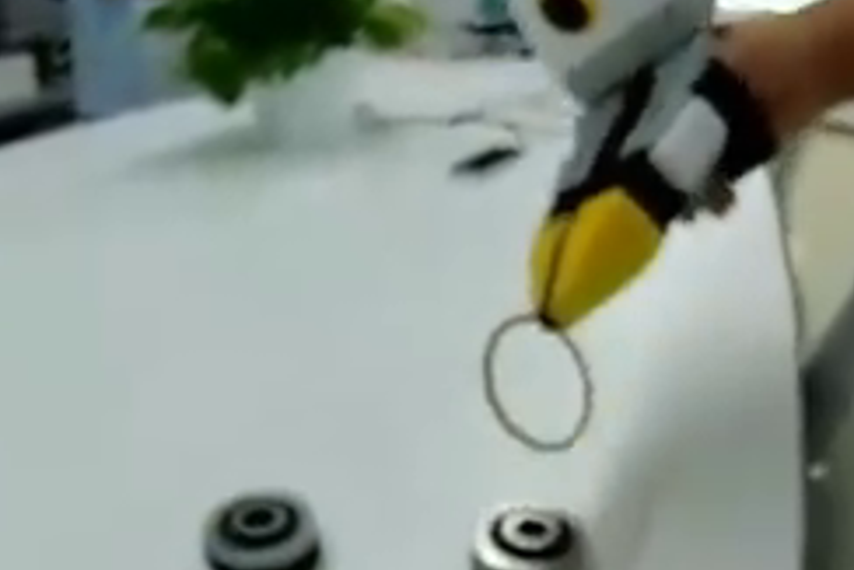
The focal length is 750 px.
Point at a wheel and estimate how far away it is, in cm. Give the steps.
Location: (264, 536)
Opposite edges: (204, 540), (320, 540)
Span in the image = 320 - 204 = 116 px
Physical span ≈ 4.2 cm
Distance from the camera = focal length × physical span / span in the image = 750 × 4.2 / 116 = 27.2 cm
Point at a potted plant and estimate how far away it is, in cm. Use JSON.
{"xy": [285, 8], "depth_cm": 86.9}
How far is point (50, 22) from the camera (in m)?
2.911
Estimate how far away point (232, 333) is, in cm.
45.4
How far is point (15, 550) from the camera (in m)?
0.269
